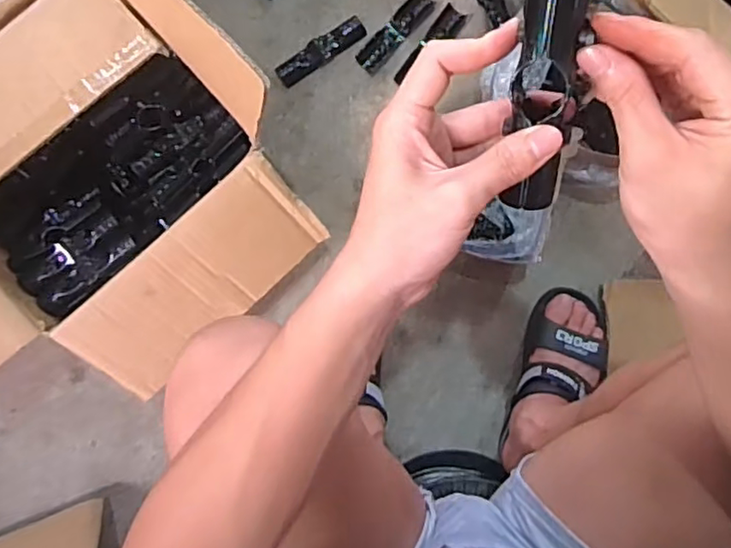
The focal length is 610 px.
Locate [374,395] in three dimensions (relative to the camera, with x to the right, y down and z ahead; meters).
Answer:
(0.013, 0.145, 0.753)

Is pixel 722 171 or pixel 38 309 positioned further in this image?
pixel 38 309

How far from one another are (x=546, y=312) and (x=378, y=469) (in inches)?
15.24

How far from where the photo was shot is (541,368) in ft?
2.519

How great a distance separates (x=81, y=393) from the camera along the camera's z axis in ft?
2.694

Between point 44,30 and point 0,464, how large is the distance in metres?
0.548

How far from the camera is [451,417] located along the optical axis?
83.9 centimetres

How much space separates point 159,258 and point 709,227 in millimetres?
557

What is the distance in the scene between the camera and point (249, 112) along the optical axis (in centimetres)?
68.5

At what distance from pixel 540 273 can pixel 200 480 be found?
58.7 centimetres

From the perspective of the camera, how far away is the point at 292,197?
2.361 feet

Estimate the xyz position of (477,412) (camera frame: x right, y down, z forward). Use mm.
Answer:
(155, 187, 843)

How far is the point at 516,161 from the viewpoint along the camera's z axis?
0.300 meters

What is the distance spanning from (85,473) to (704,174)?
0.823 metres

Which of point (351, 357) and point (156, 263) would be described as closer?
point (351, 357)

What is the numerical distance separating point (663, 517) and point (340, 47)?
2.118 feet

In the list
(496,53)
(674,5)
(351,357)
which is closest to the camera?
(496,53)

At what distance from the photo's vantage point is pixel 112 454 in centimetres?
84.4

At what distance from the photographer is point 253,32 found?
806 mm

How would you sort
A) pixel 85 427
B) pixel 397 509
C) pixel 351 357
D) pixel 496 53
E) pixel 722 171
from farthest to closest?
pixel 85 427 > pixel 397 509 > pixel 351 357 > pixel 496 53 > pixel 722 171

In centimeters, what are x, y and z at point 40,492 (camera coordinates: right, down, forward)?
(-41.1, 27.6, 83.0)

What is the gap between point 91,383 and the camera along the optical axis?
0.822 m

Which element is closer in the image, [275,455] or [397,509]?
[275,455]
